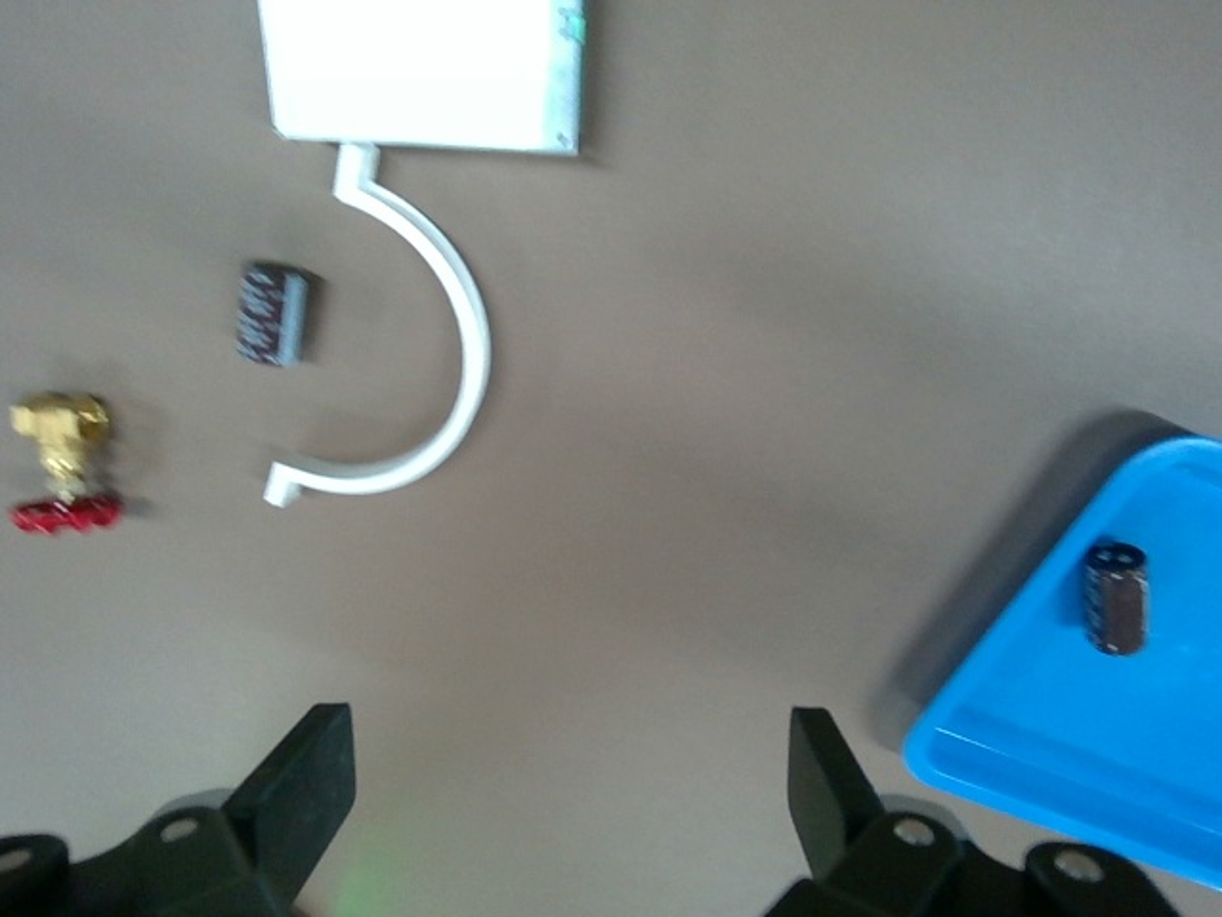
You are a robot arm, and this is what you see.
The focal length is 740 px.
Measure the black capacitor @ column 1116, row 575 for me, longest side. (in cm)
6.5 centimetres
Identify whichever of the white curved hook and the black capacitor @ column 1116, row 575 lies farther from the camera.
the black capacitor
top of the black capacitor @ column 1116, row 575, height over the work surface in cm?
3.1 centimetres
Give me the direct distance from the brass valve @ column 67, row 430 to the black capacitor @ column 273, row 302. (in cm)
15.0 centimetres
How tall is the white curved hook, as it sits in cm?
2.4 centimetres
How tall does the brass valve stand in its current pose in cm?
2.3 centimetres
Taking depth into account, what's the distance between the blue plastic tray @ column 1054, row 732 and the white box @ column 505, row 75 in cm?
51.3 centimetres
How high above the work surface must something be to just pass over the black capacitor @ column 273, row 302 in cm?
2.8 centimetres
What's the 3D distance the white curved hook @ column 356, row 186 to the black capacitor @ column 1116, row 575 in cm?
44.4 centimetres
